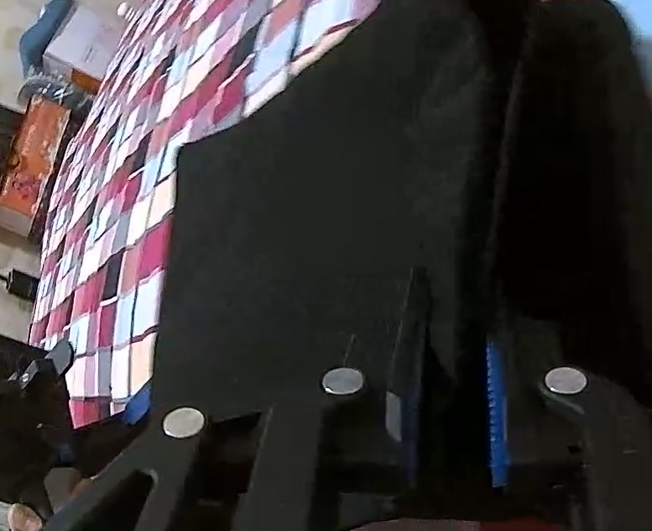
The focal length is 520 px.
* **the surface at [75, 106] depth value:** 83.4in.
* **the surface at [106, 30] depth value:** 82.6in.
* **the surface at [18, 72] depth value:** 84.8in.
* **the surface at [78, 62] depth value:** 80.6in.
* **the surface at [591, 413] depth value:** 2.7in.
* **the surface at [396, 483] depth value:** 2.9in.
